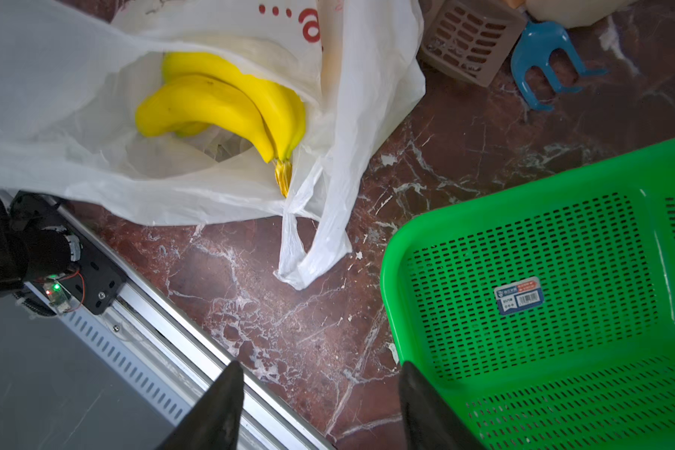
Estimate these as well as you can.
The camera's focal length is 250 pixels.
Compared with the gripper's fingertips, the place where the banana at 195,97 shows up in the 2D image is higher.
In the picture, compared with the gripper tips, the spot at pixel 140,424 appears lower.
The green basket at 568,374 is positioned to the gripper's right.
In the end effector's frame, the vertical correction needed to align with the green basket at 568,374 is 0.205 meters down.
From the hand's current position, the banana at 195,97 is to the left.
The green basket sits 0.314 meters from the camera.
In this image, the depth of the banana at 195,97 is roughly 0.216 meters.
